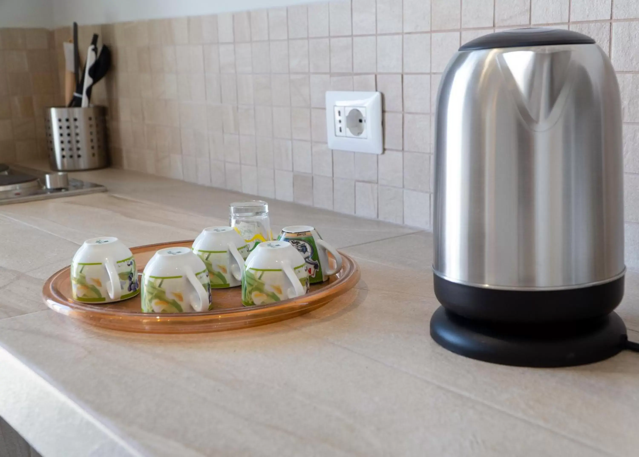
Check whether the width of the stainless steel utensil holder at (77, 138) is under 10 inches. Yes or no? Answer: Yes
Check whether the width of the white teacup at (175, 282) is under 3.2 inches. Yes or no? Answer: Yes
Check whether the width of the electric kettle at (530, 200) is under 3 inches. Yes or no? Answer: No
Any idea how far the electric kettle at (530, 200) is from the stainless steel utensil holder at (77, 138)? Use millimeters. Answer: It comes to 1506 millimeters.
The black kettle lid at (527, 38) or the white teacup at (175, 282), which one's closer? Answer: The black kettle lid, I think.
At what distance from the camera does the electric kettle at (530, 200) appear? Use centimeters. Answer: About 89.8 centimeters from the camera.
